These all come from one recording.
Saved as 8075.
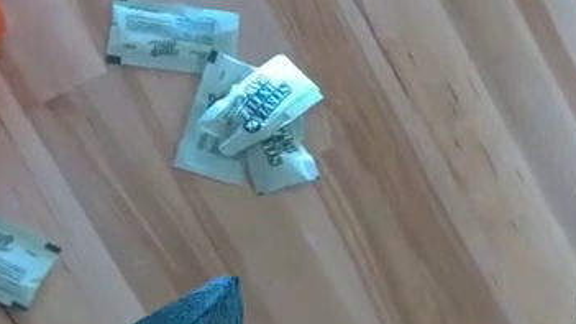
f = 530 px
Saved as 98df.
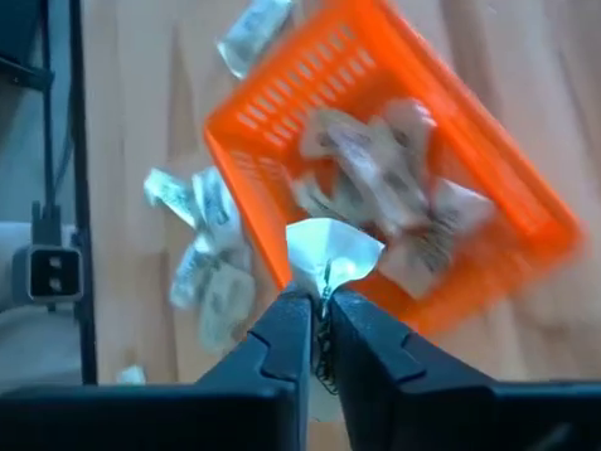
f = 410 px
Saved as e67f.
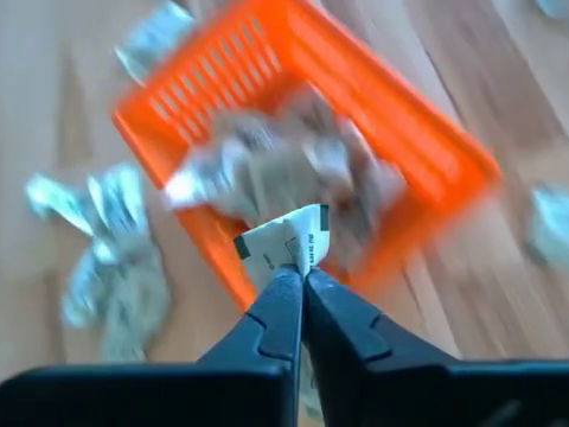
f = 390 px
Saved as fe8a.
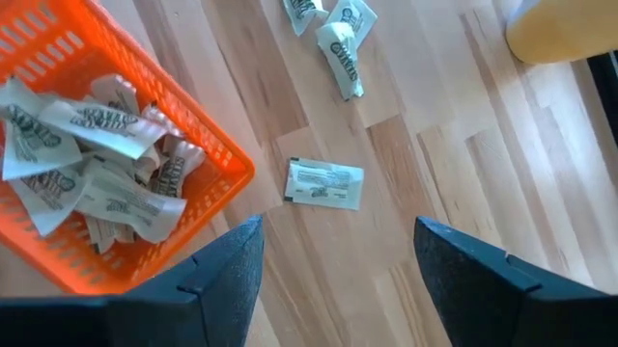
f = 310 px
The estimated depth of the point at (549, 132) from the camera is three hundred twenty millimetres.
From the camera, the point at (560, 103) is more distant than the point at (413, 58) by forty-four millimetres.
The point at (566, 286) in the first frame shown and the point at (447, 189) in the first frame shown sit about ninety-five millimetres from each other.
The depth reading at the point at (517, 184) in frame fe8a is three hundred six millimetres.
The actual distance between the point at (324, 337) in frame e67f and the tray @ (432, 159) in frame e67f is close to one hundred twenty-three millimetres.
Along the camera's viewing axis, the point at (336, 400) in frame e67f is seventy-five millimetres out.
